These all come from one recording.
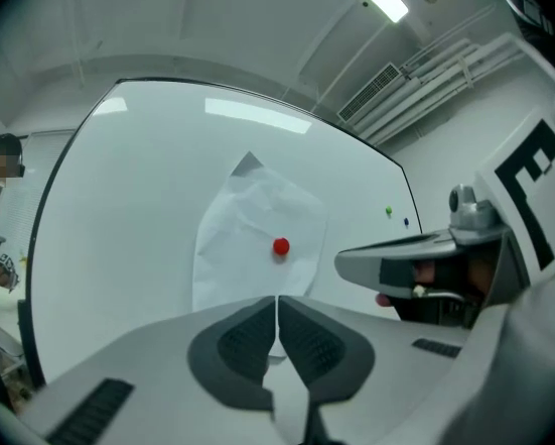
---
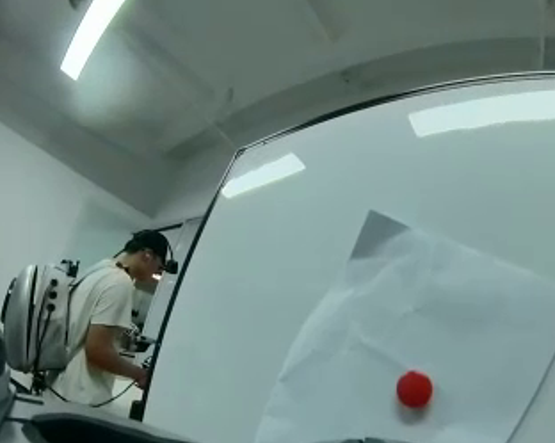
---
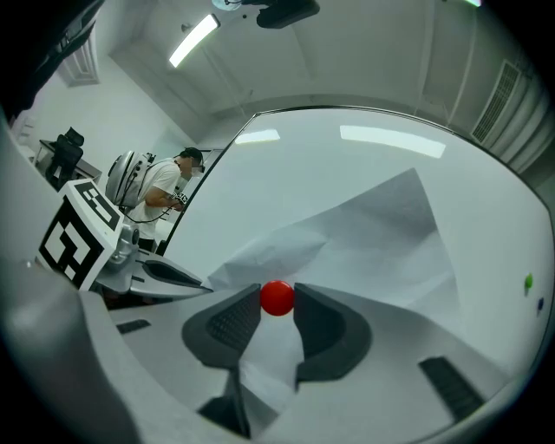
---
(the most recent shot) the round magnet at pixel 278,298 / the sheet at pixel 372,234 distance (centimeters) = 14.3
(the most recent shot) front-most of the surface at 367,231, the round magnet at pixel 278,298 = round magnet at pixel 278,298
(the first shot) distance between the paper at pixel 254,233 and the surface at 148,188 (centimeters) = 18.4
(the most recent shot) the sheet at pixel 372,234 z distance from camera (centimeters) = 15.1
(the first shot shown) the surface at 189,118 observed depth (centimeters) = 25.1
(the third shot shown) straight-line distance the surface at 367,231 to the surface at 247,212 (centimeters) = 20.0
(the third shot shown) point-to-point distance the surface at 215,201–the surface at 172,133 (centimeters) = 343.6
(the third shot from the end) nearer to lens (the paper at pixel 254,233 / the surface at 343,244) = paper at pixel 254,233
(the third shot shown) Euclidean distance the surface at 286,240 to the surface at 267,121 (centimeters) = 40.0
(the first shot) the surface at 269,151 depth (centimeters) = 30.5
